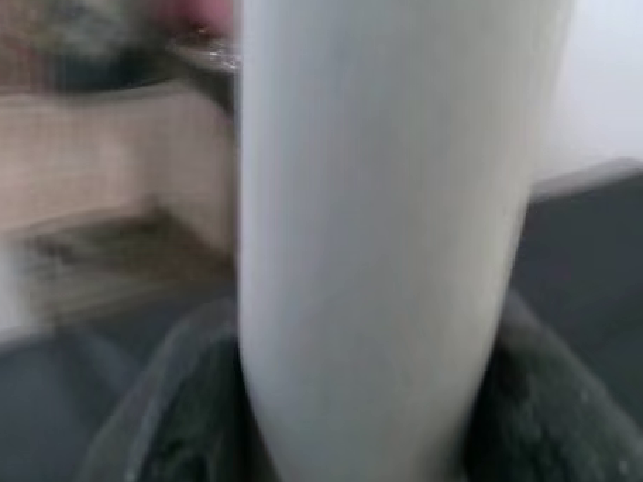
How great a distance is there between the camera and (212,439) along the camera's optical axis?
0.210 feet

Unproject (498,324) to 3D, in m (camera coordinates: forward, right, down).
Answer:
(0.075, 0.023, 0.011)

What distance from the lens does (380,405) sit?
0.217 feet

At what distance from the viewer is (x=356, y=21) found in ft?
0.18

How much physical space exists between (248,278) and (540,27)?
0.04 m

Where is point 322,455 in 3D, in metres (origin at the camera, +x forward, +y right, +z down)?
(0.070, 0.000, 0.027)

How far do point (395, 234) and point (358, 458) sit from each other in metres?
0.03

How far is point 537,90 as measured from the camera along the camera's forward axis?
5.9 cm

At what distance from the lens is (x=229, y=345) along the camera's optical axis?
0.246ft

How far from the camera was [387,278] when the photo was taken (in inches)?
2.39

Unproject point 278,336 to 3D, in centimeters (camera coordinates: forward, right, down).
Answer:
(6.6, -0.5, 1.1)

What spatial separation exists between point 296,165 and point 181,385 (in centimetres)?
3.0

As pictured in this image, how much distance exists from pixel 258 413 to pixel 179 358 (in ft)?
0.04

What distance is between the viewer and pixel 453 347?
0.215 ft

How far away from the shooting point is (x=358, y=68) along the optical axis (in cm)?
5.6

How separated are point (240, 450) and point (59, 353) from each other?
300 mm

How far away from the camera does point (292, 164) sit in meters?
0.06
